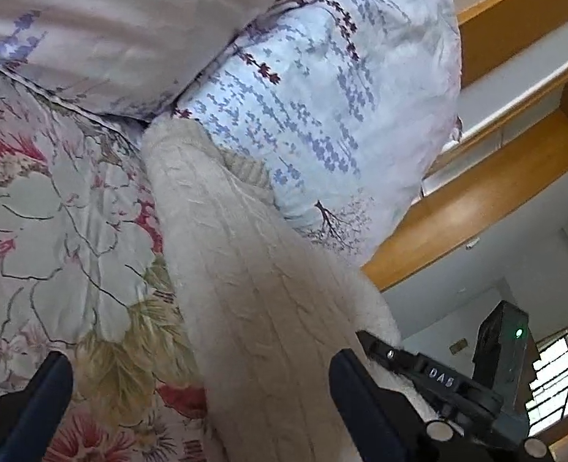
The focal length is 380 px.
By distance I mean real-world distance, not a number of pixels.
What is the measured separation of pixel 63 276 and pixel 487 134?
915mm

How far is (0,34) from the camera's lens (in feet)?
0.413

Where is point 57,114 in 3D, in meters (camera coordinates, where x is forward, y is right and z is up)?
(0.183, -0.127, 0.071)

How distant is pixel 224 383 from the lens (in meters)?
0.166

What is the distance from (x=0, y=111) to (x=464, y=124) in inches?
32.23

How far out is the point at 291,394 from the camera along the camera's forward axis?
0.523 ft

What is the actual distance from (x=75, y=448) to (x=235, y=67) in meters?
0.259

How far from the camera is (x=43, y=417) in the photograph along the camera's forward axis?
0.231ft

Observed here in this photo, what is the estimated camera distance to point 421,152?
45.9 cm

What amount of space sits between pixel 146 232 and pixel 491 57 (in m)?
0.656

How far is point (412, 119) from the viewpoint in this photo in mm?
405

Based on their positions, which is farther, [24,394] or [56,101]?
[56,101]

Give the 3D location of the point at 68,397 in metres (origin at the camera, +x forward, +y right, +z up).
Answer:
(0.086, -0.059, -0.047)

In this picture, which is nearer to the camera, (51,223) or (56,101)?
(51,223)

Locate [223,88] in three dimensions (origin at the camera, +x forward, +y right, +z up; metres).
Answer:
(0.262, -0.041, 0.105)

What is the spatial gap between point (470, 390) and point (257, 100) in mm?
268

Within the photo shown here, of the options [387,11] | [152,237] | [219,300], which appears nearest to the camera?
[219,300]

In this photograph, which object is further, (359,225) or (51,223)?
(359,225)

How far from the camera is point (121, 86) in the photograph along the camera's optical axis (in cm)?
20.1

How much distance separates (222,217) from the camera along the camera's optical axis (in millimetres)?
211

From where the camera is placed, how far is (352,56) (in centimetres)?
30.2

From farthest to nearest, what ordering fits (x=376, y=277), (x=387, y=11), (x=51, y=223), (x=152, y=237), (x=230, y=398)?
(x=376, y=277)
(x=387, y=11)
(x=152, y=237)
(x=230, y=398)
(x=51, y=223)

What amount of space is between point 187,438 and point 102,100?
19.5 centimetres
